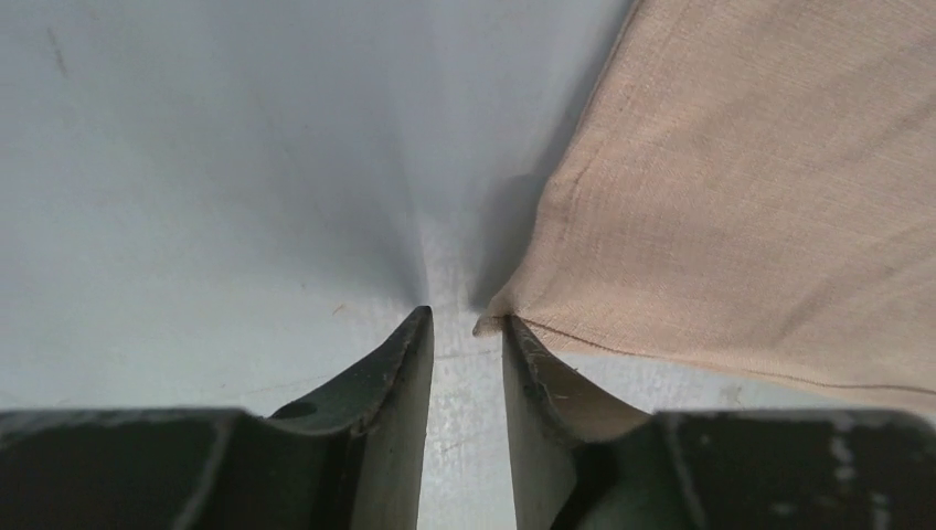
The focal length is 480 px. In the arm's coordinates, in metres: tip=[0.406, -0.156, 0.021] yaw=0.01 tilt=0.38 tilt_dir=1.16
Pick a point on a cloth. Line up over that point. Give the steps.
Cloth: pixel (732, 251)
Going straight down, the gripper lands at: (461, 308)
Error right in the picture ≈ 0.093 m
Error up in the picture ≈ 0.014 m
Picture right, in the arm's axes = (cos(yaw), sin(yaw)) = (cos(0.01), sin(0.01)) = (1.000, 0.010)
Picture up, in the arm's axes = (-sin(yaw), cos(yaw)) = (-0.010, 1.000)
Move = error right · picture right + error up · picture up = 0.093 · (1.000, 0.010) + 0.014 · (-0.010, 1.000) = (0.093, 0.015) m
New position = tip + move = (0.406, -0.156) + (0.093, 0.015) = (0.499, -0.141) m
Distance to move = √(0.093² + 0.015²) = 0.094 m
Already lined up (within 0.02 m)? 0.094 ≥ 0.02, so no
